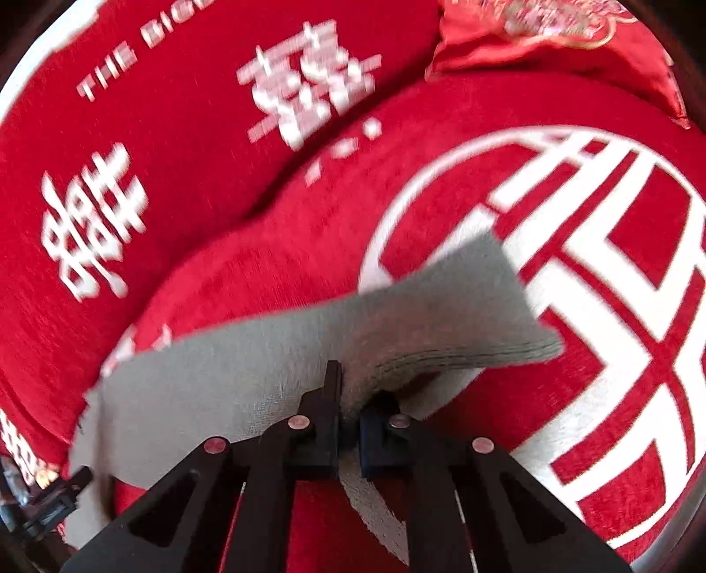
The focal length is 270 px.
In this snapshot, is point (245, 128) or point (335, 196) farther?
point (245, 128)

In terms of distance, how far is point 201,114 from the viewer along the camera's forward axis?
0.223m

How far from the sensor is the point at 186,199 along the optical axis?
0.854ft

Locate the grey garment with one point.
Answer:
[441, 308]

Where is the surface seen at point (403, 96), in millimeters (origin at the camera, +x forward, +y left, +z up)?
(257, -69, 249)

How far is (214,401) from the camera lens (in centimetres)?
15.2

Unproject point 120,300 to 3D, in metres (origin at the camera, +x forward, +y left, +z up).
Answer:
(0.276, 0.310, 0.000)

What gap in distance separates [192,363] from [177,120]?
0.882 ft

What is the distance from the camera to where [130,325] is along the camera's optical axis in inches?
12.26

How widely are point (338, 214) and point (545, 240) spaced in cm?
15.1

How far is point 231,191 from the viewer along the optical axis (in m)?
0.279

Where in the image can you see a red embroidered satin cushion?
[551,39]

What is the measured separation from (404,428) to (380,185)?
0.558ft

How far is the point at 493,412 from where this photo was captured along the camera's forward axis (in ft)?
0.306

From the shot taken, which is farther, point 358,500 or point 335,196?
point 335,196

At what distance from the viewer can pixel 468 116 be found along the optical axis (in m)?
0.178

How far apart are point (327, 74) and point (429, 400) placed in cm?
34.3

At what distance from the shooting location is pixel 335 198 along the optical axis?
21.6 cm

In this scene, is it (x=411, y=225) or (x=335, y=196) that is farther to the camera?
(x=335, y=196)
